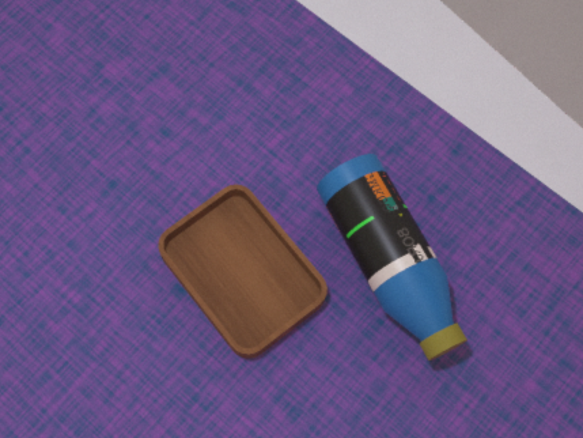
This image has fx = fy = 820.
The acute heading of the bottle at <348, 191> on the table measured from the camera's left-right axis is 63 degrees.
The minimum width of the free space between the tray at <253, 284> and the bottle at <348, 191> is 2.6 centimeters.
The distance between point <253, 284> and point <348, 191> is 9.8 centimeters.
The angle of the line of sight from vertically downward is 20 degrees.
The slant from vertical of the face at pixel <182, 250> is 90 degrees.
